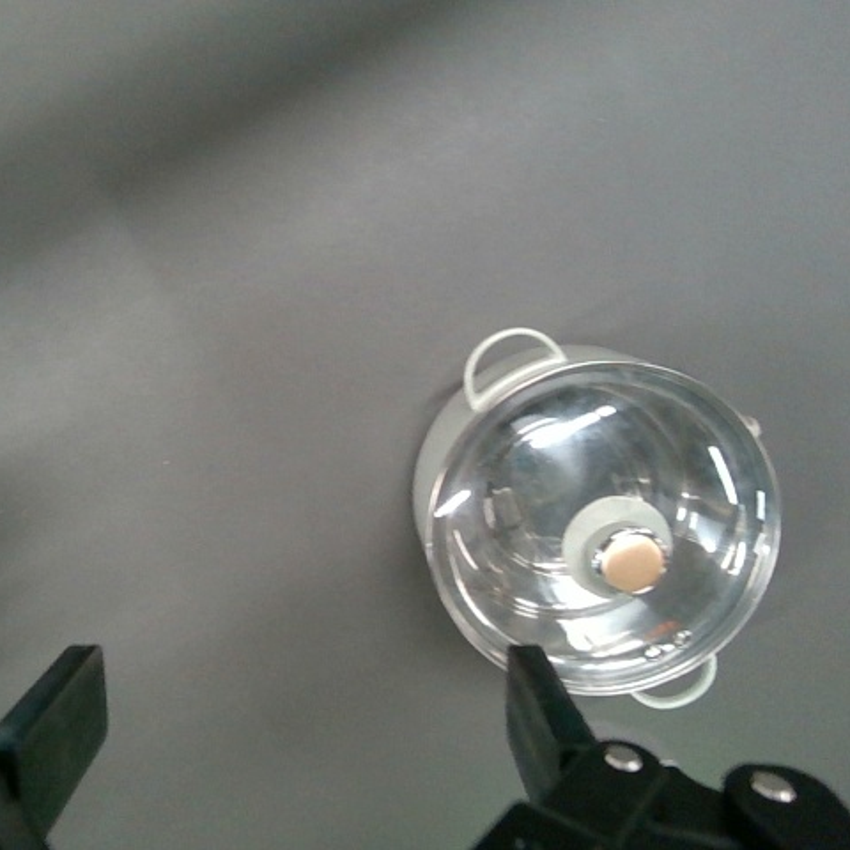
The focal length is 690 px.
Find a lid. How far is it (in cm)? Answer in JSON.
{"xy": [602, 532], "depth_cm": 42.2}
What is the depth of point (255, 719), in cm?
64.8
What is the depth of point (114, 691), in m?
0.648
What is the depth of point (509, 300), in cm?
57.7
